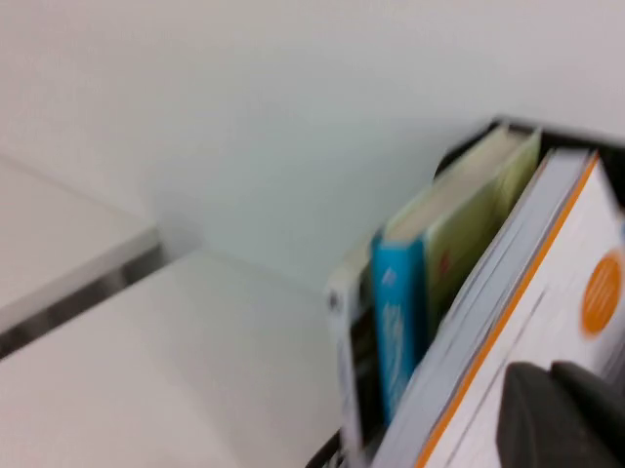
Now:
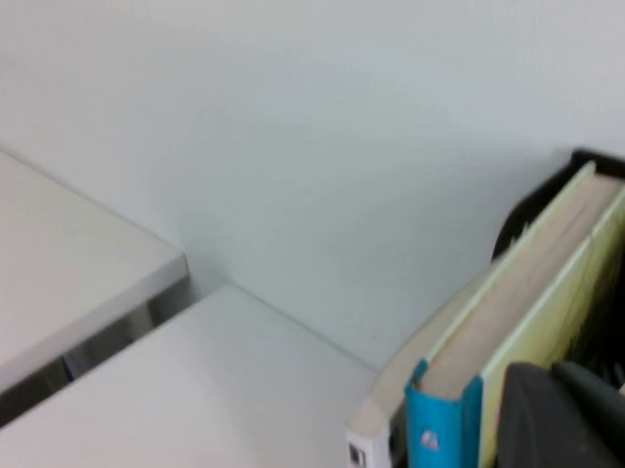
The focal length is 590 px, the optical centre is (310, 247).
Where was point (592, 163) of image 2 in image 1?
[506, 122]
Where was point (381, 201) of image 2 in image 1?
[340, 164]
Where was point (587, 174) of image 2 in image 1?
[503, 128]
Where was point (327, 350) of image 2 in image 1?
[290, 303]
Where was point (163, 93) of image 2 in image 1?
[144, 71]
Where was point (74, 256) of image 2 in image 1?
[51, 225]
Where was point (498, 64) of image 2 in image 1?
[436, 46]
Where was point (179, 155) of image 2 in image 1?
[156, 129]
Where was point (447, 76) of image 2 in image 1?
[396, 55]
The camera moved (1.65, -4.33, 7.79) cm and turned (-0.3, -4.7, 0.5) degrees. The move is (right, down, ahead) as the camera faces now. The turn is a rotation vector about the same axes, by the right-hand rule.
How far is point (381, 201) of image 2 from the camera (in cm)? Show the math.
In image 1: (340, 164)
Lens distortion: small
Without the rotation = (340, 164) rotated by (0.3, 4.7, -0.5) degrees = (388, 160)
Disparity in y = 160 − 201 = -41 px
Pixels from centre = 160 − 247 = -87 px
Depth = (focal length × move down − pixels from centre × move ahead) ÷ disparity = (590 × (-4.33) − (-87) × 7.79) ÷ (-41) = (-2554.7 − (-677.73)) ÷ (-41) = -1876.97 ÷ (-41) = 45.8 cm
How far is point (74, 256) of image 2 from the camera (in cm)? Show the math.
In image 1: (51, 225)
Lens distortion: small
Without the rotation = (51, 225) rotated by (0.3, 4.7, -0.5) degrees = (107, 225)
Disparity in x = 107 − 74 = 33 px
Pixels from centre = 107 − 310 = -203 px
Depth = (focal length × move right − pixels from centre × move ahead) ÷ disparity = (590 × 1.65 − (-203) × 7.79) ÷ 33 = (973.5 − (-1581.37)) ÷ 33 = 2554.87 ÷ 33 = 77.4 cm
